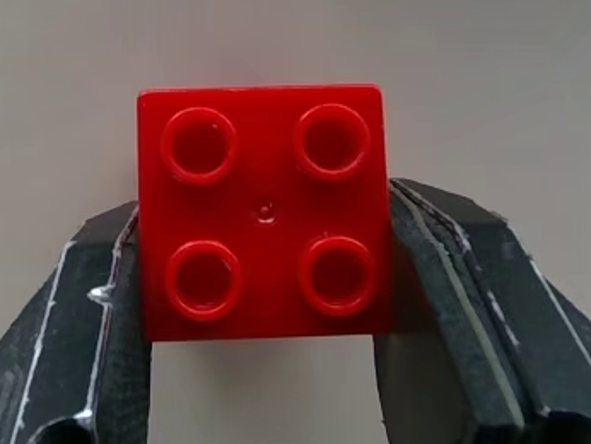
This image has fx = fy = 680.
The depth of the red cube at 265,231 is 3.2 in.
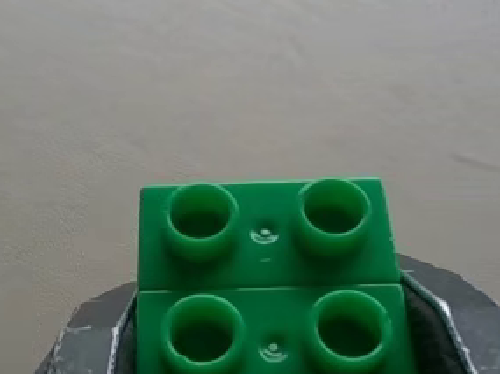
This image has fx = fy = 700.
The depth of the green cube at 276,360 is 3.0 in.
